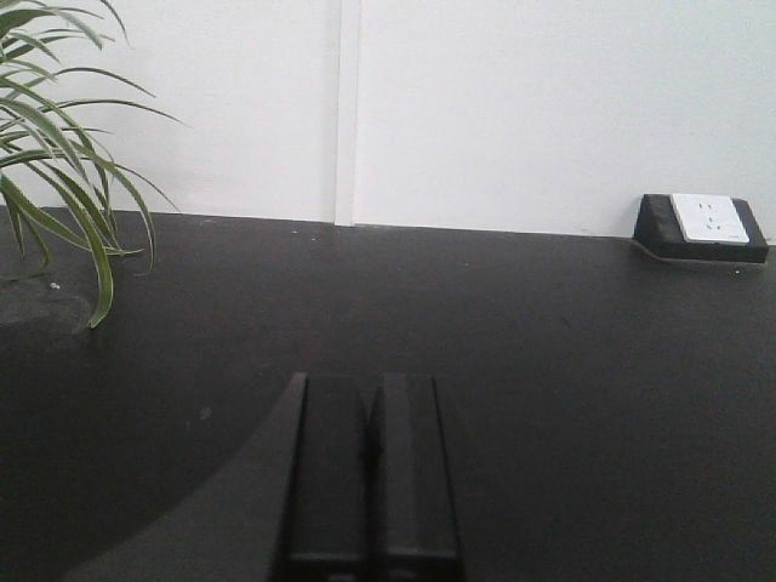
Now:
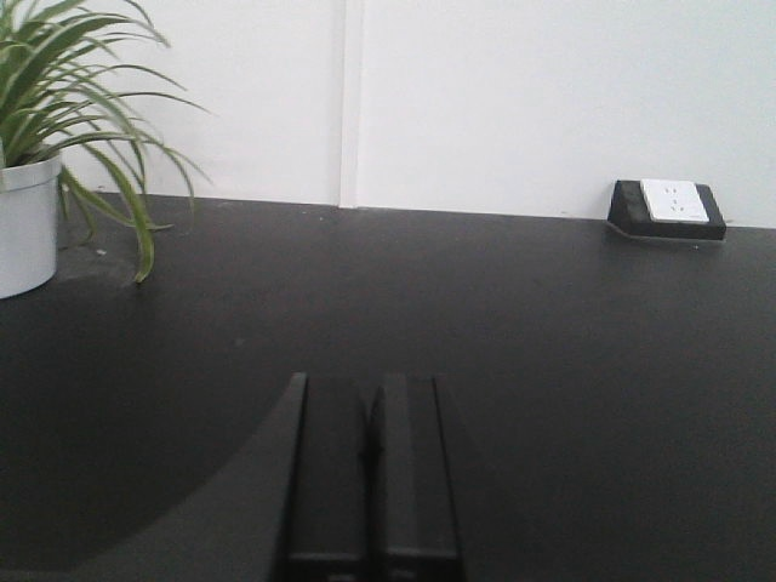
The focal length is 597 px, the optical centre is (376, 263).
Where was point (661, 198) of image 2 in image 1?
[695, 215]
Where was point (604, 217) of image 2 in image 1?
[630, 236]
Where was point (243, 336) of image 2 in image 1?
[213, 402]
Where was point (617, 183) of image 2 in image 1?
[644, 198]
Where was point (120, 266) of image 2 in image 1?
[75, 304]
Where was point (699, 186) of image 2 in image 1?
[736, 201]
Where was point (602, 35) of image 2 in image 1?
[629, 33]
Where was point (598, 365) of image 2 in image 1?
[653, 440]
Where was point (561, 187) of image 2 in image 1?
[582, 201]
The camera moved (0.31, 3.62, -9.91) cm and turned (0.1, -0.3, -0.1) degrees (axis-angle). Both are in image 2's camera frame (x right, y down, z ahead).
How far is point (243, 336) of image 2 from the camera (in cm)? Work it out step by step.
In image 1: (213, 402)
Lens distortion: small
With the camera's turn undone = (213, 402) rotated by (-0.1, 0.3, 0.1) degrees = (216, 403)
Disparity in y = 403 − 336 = 67 px
Pixels from centre = 403 − 263 = 140 px
Depth = (focal length × move down − pixels from centre × move ahead) ÷ disparity = (597 × 3.62 − 140 × (-9.91)) ÷ 67 = (2161.14 − (-1387.4)) ÷ 67 = 3548.54 ÷ 67 = 53.0 cm
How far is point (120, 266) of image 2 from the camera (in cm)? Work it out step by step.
In image 1: (75, 304)
Lens distortion: small
With the camera's turn undone = (75, 304) rotated by (-0.1, 0.3, 0.1) degrees = (79, 304)
Disparity in x = 79 − 120 = -41 px
Pixels from centre = 79 − 376 = -297 px
Depth = (focal length × move right − pixels from centre × move ahead) ÷ disparity = (597 × 0.31 − (-297) × (-9.91)) ÷ (-41) = (185.07 − 2943.27) ÷ (-41) = -2758.2 ÷ (-41) = 67.3 cm
